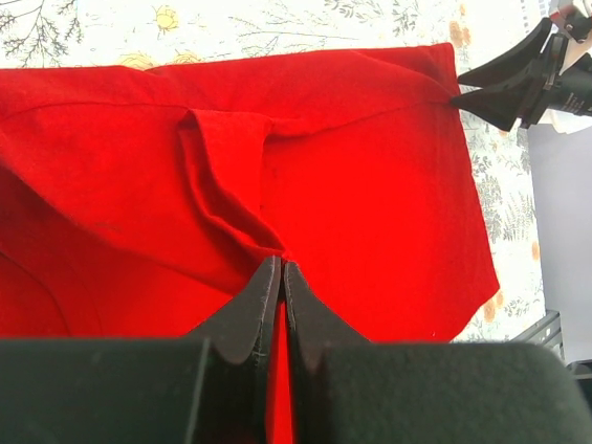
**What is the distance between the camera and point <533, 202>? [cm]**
About 76.0 centimetres

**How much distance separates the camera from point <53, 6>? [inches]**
About 9.4 inches

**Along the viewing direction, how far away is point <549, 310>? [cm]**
About 80.0 centimetres

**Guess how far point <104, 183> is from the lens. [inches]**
About 9.3 inches

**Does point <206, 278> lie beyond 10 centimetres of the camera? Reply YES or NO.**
YES

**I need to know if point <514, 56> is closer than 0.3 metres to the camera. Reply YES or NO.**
NO

